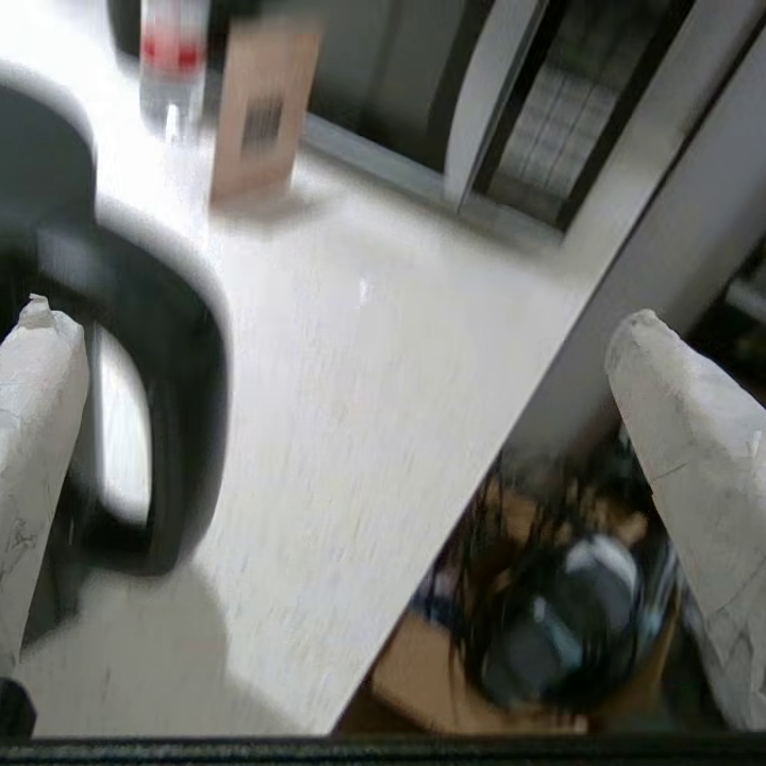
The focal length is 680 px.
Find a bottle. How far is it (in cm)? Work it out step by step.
Pixel: (185, 51)
Endpoints: (141, 68), (204, 72)
Span in the image = sqrt((204 - 141)**2 + (72 - 68)**2) = 63 px
Physical span ~ 5.6 cm
Depth = focal length * physical span / span in the image = 680 * 5.6 / 63 = 60.4 cm
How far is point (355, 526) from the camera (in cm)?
40.2
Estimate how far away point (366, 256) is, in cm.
60.0
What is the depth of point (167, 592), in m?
0.346
